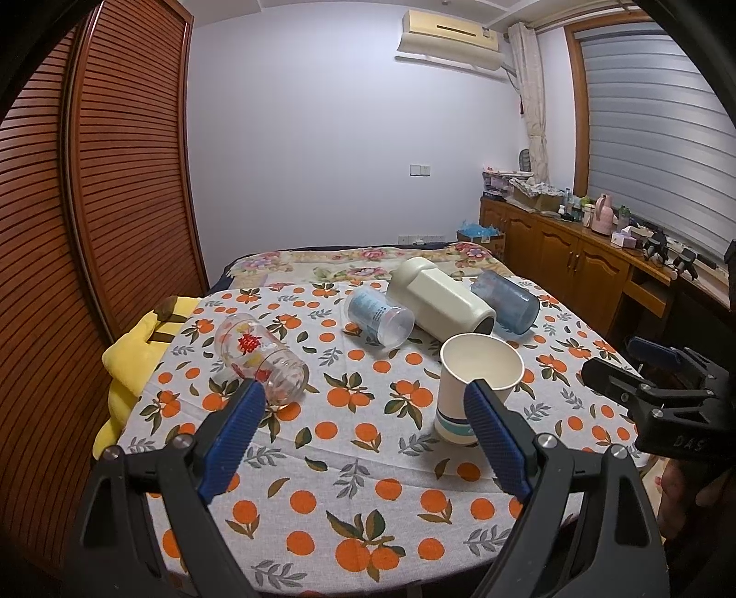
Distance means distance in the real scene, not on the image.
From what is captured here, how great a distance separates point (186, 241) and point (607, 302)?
2.07m

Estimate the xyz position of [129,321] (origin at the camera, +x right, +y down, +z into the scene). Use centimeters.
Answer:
(-71.1, 4.8, 62.4)

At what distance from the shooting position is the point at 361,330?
1.260 feet

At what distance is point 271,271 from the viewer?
121.7cm

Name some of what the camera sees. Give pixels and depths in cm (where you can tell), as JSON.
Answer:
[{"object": "orange-print tablecloth", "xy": [368, 506], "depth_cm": 17.4}, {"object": "clear printed cup", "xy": [380, 315]}, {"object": "floral clear glass", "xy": [260, 359]}]

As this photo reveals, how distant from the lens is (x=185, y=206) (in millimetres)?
1019

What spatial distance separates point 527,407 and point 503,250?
1986 mm

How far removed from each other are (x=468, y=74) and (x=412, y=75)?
1.702 feet

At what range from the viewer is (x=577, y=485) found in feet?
0.17

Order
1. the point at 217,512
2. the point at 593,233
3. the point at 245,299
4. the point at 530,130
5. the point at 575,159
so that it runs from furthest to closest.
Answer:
the point at 530,130
the point at 575,159
the point at 593,233
the point at 245,299
the point at 217,512

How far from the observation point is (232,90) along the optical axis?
1.49 metres

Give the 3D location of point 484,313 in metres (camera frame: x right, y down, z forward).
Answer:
(0.134, 0.009, 0.302)

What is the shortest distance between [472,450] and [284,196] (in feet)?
7.06

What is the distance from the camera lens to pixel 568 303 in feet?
4.50

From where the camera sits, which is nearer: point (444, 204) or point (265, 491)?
point (265, 491)

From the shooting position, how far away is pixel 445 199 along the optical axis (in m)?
2.21

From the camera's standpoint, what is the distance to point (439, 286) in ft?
1.11

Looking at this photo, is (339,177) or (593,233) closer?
(593,233)
